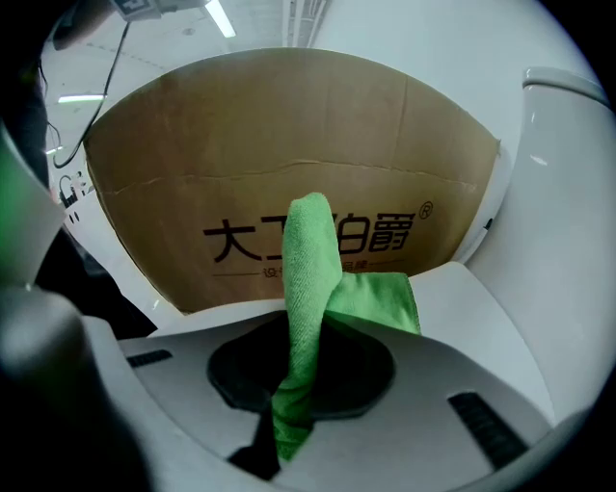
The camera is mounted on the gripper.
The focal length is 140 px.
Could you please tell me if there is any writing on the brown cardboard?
Yes, there are dark printed characters on it.

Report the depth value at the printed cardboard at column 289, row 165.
Approximately 151 mm.

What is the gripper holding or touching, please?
The gripper appears to be holding a green cloth.

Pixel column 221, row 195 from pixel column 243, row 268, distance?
Looks like 122 mm.

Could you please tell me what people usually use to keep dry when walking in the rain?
An umbrella or a raincoat.

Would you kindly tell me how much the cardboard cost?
Sorry, I can't tell from the photo.

